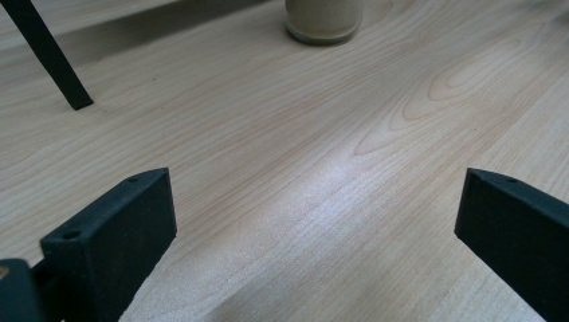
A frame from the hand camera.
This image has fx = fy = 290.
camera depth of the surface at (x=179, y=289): 0.144 m
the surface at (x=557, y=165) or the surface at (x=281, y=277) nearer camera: The surface at (x=281, y=277)
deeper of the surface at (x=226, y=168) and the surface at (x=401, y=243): The surface at (x=226, y=168)
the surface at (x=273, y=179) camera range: 0.187 m
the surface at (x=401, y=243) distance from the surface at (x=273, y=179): 0.084 m
